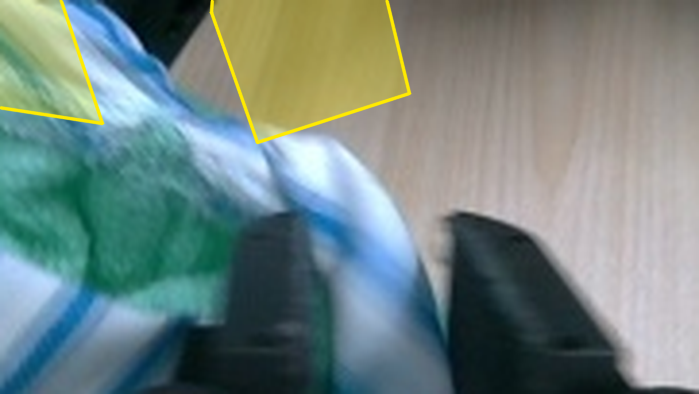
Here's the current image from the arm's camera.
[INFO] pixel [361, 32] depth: 8 inches
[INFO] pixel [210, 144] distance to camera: 4 inches
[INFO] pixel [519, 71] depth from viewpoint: 8 inches
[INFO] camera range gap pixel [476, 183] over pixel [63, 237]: 4 inches
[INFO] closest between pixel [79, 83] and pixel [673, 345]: Pixel [79, 83]
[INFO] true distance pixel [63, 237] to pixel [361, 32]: 5 inches
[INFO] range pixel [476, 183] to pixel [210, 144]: 4 inches
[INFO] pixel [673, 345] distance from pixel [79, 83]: 5 inches
